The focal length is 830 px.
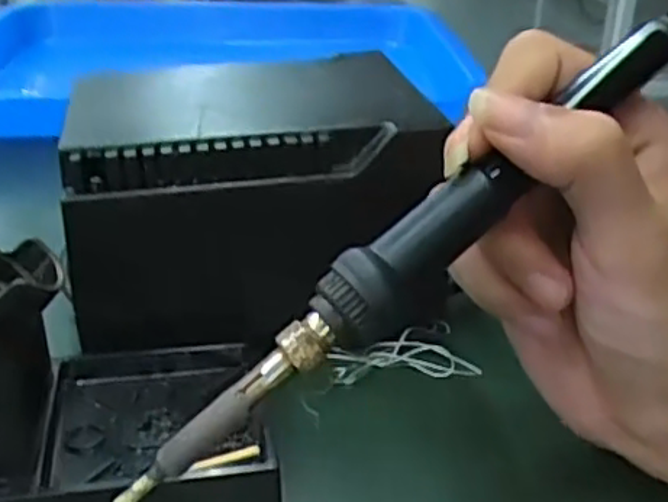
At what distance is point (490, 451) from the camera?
0.277 metres

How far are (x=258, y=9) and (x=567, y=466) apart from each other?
0.580 metres

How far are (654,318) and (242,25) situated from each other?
1.942ft

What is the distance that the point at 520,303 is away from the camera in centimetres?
23.6

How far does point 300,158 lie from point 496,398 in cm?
11.0

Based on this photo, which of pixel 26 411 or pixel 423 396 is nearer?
pixel 26 411

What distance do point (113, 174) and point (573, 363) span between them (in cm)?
16.2

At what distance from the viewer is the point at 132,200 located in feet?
0.931

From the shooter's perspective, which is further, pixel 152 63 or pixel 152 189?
pixel 152 63

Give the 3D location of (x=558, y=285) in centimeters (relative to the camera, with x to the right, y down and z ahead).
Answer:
(6.1, 0.9, 22.6)

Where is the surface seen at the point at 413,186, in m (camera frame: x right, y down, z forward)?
(0.028, -0.023, 0.296)

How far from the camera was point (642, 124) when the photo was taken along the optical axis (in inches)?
9.00

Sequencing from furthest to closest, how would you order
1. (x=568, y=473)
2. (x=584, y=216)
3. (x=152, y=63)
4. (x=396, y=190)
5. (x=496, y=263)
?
(x=152, y=63), (x=396, y=190), (x=568, y=473), (x=496, y=263), (x=584, y=216)

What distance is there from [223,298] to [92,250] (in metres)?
0.050

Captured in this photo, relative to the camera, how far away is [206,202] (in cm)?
29.0

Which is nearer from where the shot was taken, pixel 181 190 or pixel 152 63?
pixel 181 190

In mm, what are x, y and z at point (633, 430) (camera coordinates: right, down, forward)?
(88, 52, 244)

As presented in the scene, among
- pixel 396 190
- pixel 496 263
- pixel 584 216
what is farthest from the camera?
pixel 396 190

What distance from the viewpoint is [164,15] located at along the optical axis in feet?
2.442

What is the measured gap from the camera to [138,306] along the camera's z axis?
29.7 cm

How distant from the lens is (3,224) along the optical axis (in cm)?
55.7

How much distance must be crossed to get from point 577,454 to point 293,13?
1.915 ft

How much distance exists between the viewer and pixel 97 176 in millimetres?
280
